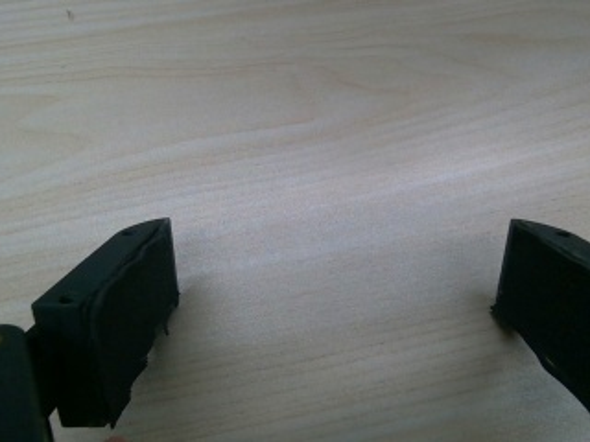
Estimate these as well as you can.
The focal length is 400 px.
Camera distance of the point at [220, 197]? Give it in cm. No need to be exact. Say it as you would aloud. twelve centimetres
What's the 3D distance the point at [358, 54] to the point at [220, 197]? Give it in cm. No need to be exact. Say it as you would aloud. eight centimetres
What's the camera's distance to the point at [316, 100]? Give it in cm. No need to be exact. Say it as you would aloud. fourteen centimetres
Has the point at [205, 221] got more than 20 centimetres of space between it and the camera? no
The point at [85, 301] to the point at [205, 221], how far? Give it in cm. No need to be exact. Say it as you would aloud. six centimetres
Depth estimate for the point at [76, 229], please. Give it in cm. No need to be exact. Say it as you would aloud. twelve centimetres
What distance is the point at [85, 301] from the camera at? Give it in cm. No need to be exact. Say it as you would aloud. six centimetres
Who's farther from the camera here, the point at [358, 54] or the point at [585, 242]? the point at [358, 54]
